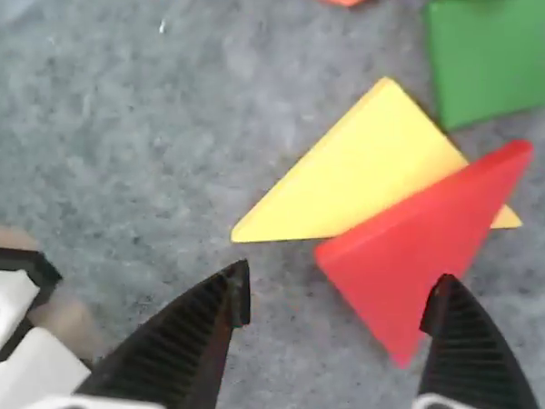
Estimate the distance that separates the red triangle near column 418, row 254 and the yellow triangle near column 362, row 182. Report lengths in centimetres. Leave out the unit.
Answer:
2.9
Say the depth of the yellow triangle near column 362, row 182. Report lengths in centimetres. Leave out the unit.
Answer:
12.3
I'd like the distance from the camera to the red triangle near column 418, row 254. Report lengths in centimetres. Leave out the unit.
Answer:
12.7
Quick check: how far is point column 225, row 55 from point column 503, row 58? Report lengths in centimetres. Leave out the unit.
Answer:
7.6
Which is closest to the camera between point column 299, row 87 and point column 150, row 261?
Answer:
point column 299, row 87
